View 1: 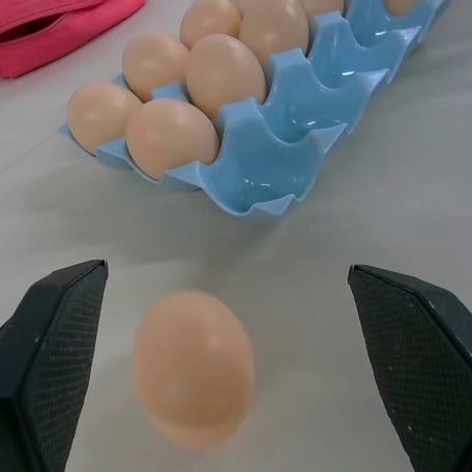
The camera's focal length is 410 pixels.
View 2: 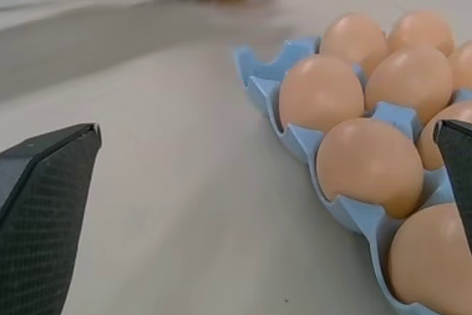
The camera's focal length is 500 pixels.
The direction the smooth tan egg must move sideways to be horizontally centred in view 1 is right.
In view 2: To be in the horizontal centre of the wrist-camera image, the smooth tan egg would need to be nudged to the left.
